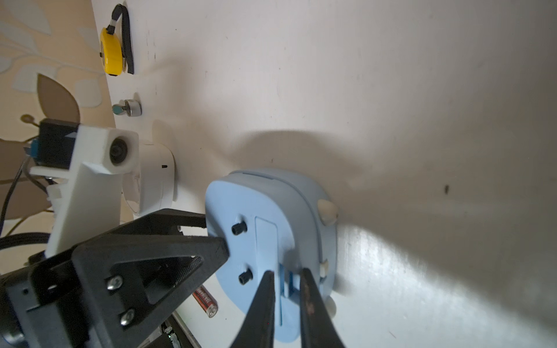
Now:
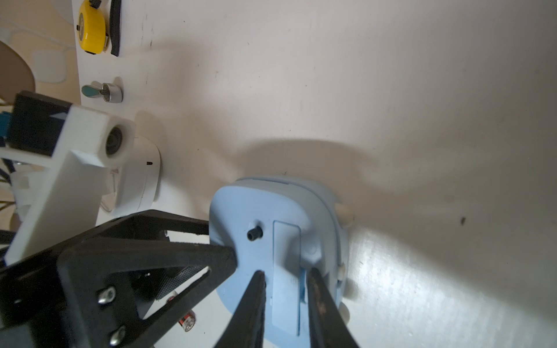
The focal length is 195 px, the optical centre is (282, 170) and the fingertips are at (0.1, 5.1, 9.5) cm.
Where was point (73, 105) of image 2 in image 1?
[80, 125]
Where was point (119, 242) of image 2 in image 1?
[124, 237]
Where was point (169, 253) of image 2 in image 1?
[164, 245]
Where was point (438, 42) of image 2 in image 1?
out of view
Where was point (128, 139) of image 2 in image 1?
[132, 148]
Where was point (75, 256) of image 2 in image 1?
[84, 250]
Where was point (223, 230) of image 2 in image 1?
[215, 223]
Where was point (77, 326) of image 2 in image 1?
[93, 308]
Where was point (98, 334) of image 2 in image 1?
[110, 315]
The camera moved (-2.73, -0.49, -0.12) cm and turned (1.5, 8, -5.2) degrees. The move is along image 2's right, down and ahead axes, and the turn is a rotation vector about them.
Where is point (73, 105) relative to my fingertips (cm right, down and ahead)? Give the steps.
Match in image 1: (80, 125)
Lens distortion: small
Corrected for the turn = (80, 125) rotated by (-1.5, -8, 5.2) degrees = (22, 100)
Shift in x = 22 − 73 = -51 px
Pixels from centre = 22 − 282 = -260 px
Depth = (focal length × move right − pixels from centre × move ahead) / shift = (195 × (-2.73) − (-260) × (-0.12)) / (-51) = (-532.35 − 31.2) / (-51) = -563.55 / (-51) = 11.0 cm
Right of the camera ≈ -11.9 cm
Down from the camera ≈ -3.4 cm
From the fingertips = (right, down, depth) − fingertips = (-11.9, -3.4, 11.0) − (0.1, 5.1, 9.5) = (-12.0, -8.5, 1.5) cm
Between the fingers? no
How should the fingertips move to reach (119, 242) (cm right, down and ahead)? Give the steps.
Match in image 1: (124, 237)
Lens distortion: small
Corrected for the turn = (124, 237) rotated by (-1.5, -8, 5.2) degrees = (64, 235)
Shift in x = 64 − 119 = -55 px
Pixels from centre = 64 − 282 = -218 px
Depth = (focal length × move right − pixels from centre × move ahead) / shift = (195 × (-2.73) − (-218) × (-0.12)) / (-55) = (-532.35 − 26.16) / (-55) = -558.51 / (-55) = 10.2 cm
Right of the camera ≈ -8.6 cm
Down from the camera ≈ 3.5 cm
From the fingertips = (right, down, depth) − fingertips = (-8.6, 3.5, 10.2) − (0.1, 5.1, 9.5) = (-8.7, -1.6, 0.7) cm
Between the fingers? no
